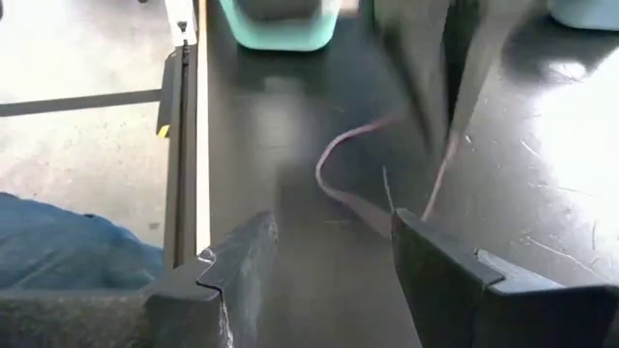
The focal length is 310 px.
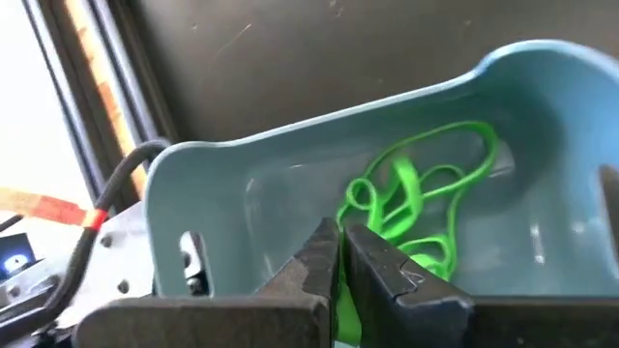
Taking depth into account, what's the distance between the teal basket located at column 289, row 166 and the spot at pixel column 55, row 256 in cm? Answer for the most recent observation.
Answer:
As the crow flies, the teal basket located at column 289, row 166 to the spot at pixel column 55, row 256 is 20.0 centimeters.
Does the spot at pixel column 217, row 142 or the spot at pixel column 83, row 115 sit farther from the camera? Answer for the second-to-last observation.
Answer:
Seen from the camera, of the spot at pixel column 217, row 142 and the spot at pixel column 83, row 115 the further one is the spot at pixel column 83, row 115.
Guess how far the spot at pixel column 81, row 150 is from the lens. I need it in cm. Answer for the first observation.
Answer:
The camera is separated from the spot at pixel column 81, row 150 by 107.5 centimeters.
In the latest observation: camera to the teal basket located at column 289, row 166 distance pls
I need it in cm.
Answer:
The image puts the teal basket located at column 289, row 166 at a depth of 15.9 centimeters.
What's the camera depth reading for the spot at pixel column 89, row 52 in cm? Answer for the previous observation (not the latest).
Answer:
The depth at the spot at pixel column 89, row 52 is 132.0 centimeters.
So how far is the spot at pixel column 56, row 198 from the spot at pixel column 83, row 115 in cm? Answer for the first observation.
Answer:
The distance separating the spot at pixel column 56, row 198 and the spot at pixel column 83, row 115 is roughly 33.7 centimeters.
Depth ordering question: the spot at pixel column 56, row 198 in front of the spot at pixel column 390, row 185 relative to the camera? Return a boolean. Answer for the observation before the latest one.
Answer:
false
